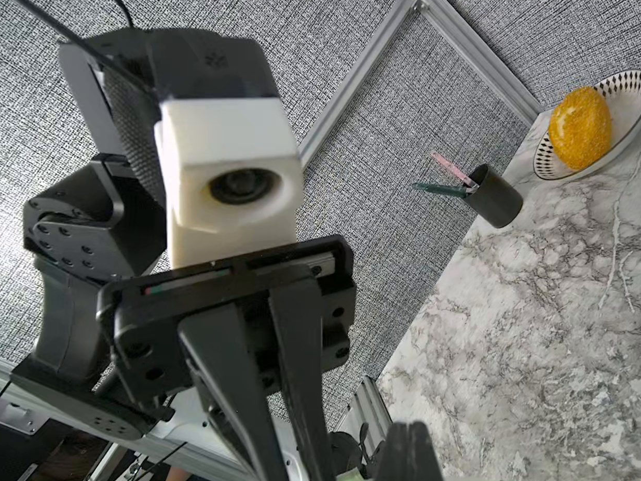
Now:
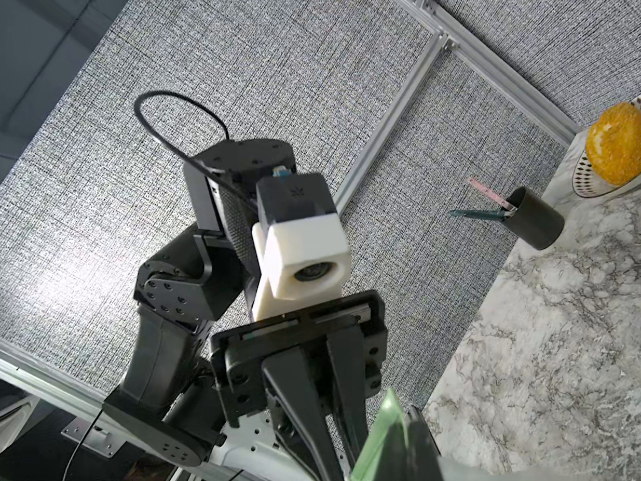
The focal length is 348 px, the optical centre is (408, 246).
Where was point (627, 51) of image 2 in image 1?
[595, 34]
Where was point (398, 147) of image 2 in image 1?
[360, 112]
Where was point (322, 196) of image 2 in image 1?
moved
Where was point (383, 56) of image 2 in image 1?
[347, 9]
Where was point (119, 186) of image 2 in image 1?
[29, 132]
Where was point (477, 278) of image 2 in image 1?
[436, 252]
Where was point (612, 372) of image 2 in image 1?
[560, 350]
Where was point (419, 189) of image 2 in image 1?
[381, 159]
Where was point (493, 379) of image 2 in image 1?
[447, 353]
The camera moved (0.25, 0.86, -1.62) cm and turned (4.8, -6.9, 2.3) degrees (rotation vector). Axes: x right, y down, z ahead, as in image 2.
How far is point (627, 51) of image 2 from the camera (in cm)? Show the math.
Same point in image 1: (595, 34)
Lens distortion: small, but non-square pixels can throw off triangulation
Estimated depth ≈ 63.1 cm
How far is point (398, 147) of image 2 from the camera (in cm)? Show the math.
Same point in image 1: (360, 112)
Lens distortion: small, but non-square pixels can throw off triangulation
Estimated depth ≈ 83.1 cm
